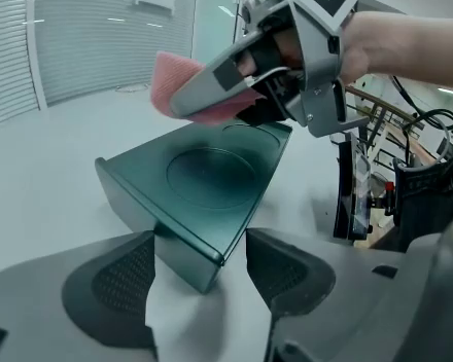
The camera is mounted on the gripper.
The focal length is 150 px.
Which lies at the greater depth: point 187,73 or point 191,30?
1. point 191,30
2. point 187,73
1
What is the distance between the camera and the green box @ 208,183?
1. 128 mm
2. 24 mm
3. 42 mm
4. 73 mm
1
i need the depth for point 220,153
1. 162 mm
2. 114 mm
3. 80 mm
4. 231 mm
1
In this picture, how far from the camera is point 270,178?
1. 71 mm
2. 146 mm
3. 300 mm
4. 35 mm
2
In terms of depth, which comes first from the camera: point 168,166 or point 128,267?
1. point 128,267
2. point 168,166
1
